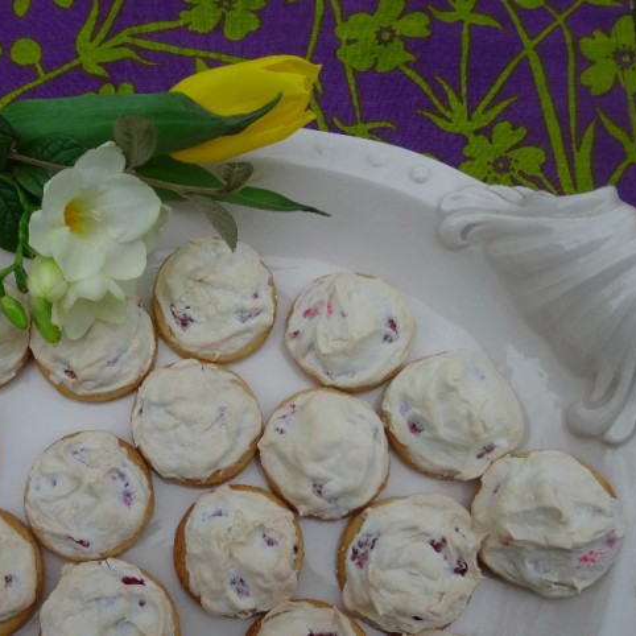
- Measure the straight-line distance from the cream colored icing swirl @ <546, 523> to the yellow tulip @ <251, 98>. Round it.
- 20 centimetres
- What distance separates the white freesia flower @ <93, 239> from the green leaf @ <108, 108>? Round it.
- 7 centimetres
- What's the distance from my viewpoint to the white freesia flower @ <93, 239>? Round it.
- 44 centimetres
